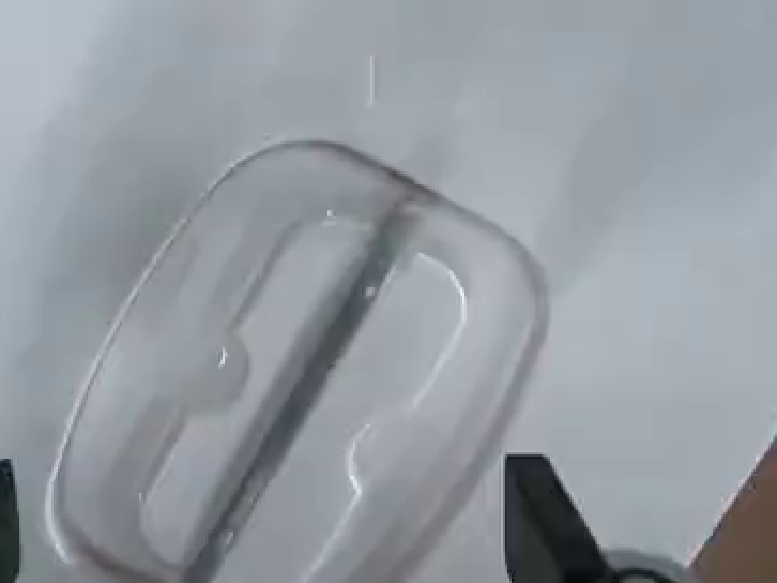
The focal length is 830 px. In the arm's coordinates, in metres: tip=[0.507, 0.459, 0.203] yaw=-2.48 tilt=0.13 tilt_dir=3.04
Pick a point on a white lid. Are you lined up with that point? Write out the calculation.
White lid: at (632, 146)
Where the gripper would land: (261, 372)
Gap right in the image ≈ 0.087 m
Gap up in the image ≈ 0.051 m
Image right, in the arm's axes = (cos(yaw), sin(yaw)) = (cos(-2.48), sin(-2.48)) = (-0.789, -0.614)
Image up, in the arm's axes = (-sin(yaw), cos(yaw)) = (0.614, -0.789)
Move = gap right * image right + gap up * image up = 0.087 * (-0.789, -0.614) + 0.051 * (0.614, -0.789) = (-0.037, -0.094) m
New position = tip + move = (0.507, 0.459) + (-0.037, -0.094) = (0.470, 0.365) m
Length of the move = sqrt((-0.037)^2 + (-0.094)^2) = 0.101 m
Lined up (within 0.02 m)? 0.101 >= 0.02, so no
